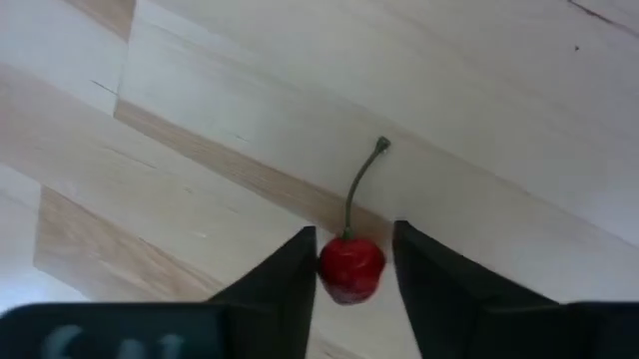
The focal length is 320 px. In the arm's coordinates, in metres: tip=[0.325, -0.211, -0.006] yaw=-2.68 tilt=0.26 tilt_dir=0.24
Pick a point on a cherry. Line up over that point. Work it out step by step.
Cherry: at (350, 269)
Going straight down, the gripper lands at: (352, 239)
Gap right in the picture ≈ 0.002 m
Gap up in the picture ≈ -0.001 m
Picture right, in the arm's axes = (cos(yaw), sin(yaw)) = (cos(-2.68), sin(-2.68)) = (-0.895, -0.445)
Picture up, in the arm's axes = (-sin(yaw), cos(yaw)) = (0.445, -0.895)
Move = gap right · picture right + gap up · picture up = 0.002 · (-0.895, -0.445) + (-0.001) · (0.445, -0.895) = (-0.002, 0.000) m
Goal = tip + move = (0.325, -0.211) + (-0.002, 0.000) = (0.323, -0.211) m
Distance to move = √((-0.002)² + 0.000²) = 0.002 m
Lined up already (within 0.02 m)? 0.002 < 0.02, so yes
